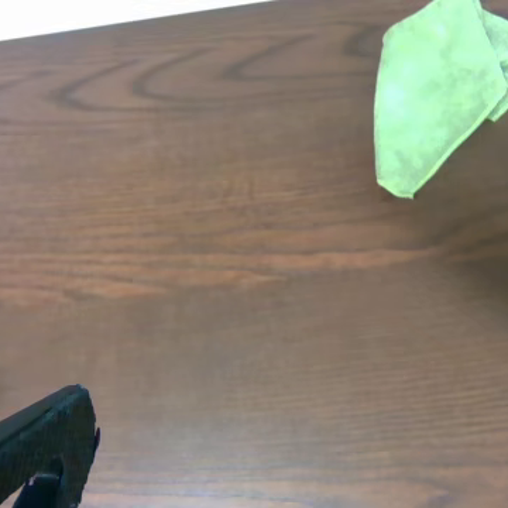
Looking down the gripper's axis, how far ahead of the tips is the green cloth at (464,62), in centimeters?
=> 39.1 cm
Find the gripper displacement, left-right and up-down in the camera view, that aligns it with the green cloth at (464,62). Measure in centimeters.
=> right 14.3 cm, up 5.5 cm
